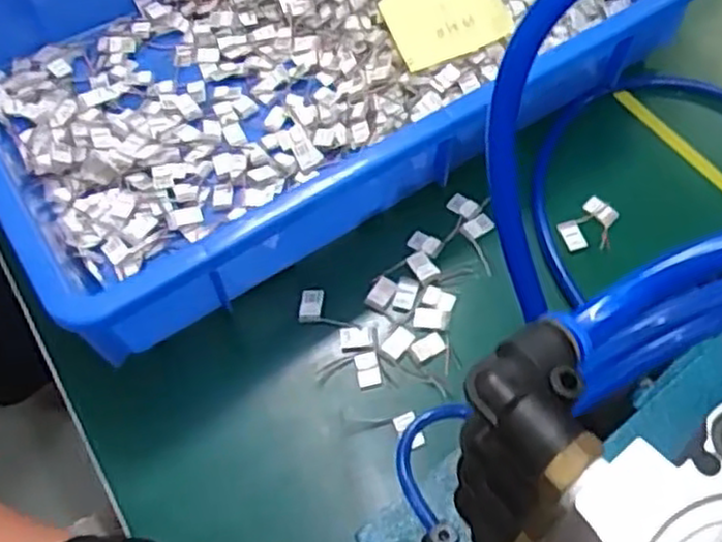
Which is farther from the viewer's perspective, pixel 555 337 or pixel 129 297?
pixel 129 297

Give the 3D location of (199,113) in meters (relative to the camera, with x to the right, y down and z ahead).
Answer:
(-0.106, -0.108, 0.517)

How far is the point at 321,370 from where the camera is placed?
427mm

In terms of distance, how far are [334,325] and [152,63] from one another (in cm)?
24.6

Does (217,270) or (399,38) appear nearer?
(217,270)

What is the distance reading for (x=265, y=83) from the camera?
52.7 centimetres

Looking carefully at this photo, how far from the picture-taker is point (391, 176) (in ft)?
1.387

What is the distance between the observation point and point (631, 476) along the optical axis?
0.382 ft

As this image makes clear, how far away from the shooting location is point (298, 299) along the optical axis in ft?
1.462

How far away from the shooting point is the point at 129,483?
40.2cm

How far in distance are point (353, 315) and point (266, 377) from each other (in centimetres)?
5.8

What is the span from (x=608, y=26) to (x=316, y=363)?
0.265 meters

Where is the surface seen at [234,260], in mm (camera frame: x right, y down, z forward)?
(-61, -8, 389)

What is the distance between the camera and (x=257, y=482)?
40.0 cm

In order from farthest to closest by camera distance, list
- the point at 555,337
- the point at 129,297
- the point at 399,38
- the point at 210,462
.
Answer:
the point at 399,38 → the point at 210,462 → the point at 129,297 → the point at 555,337

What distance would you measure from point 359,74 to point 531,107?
0.123 m

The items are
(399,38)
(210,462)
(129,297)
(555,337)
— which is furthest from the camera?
(399,38)

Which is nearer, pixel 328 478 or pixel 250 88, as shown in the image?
pixel 328 478

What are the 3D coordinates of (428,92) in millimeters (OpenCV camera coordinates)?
(44, -115, 472)

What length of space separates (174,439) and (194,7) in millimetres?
316

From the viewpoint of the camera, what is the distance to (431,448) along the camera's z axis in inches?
15.61

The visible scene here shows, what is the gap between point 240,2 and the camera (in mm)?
553

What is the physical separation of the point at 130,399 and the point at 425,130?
210 mm
